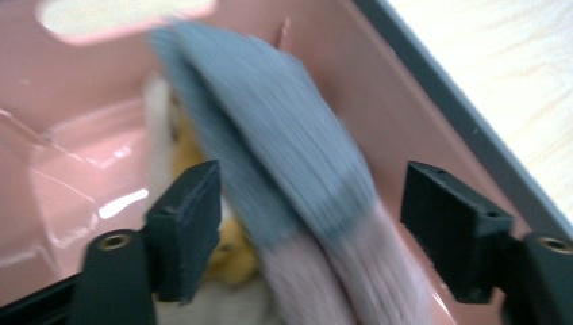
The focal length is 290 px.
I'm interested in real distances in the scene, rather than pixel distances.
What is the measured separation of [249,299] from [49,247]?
0.111 meters

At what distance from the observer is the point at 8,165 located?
151 millimetres

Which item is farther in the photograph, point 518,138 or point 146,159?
point 518,138

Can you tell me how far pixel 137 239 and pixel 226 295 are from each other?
0.076 meters

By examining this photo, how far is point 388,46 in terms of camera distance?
141 millimetres

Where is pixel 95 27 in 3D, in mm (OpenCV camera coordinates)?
(-136, -96, 207)

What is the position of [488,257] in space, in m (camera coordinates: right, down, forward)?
(0.048, 0.023, 0.070)

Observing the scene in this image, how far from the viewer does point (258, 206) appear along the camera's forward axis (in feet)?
0.376

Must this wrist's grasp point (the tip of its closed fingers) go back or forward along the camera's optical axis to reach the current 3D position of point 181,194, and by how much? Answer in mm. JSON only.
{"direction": "back", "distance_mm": 40}

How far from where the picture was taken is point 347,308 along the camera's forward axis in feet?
0.391

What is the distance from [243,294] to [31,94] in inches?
5.83

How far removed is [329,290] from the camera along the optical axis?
0.376 ft

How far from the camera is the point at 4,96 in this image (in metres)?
0.144

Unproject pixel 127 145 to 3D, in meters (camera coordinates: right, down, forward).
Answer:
(-0.098, -0.011, 0.180)

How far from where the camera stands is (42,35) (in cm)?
13.1

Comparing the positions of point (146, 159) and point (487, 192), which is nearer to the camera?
point (487, 192)

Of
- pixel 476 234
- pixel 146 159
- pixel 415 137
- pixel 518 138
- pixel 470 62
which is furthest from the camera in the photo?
pixel 470 62

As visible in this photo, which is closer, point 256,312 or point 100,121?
point 256,312

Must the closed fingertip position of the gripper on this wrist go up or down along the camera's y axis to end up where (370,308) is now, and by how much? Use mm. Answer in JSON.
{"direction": "down", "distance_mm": 47}

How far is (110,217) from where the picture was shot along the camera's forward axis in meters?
0.164

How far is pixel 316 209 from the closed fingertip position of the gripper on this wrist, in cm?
1.1

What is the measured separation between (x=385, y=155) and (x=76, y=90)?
17.9 centimetres

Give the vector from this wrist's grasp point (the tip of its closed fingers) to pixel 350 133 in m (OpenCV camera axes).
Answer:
(0.032, -0.026, 0.078)

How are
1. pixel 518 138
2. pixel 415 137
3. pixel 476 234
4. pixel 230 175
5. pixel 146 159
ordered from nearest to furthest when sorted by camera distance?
pixel 476 234, pixel 230 175, pixel 415 137, pixel 146 159, pixel 518 138

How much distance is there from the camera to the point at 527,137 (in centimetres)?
24.3

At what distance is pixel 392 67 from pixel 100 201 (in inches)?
6.85

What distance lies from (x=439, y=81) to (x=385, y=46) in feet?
0.106
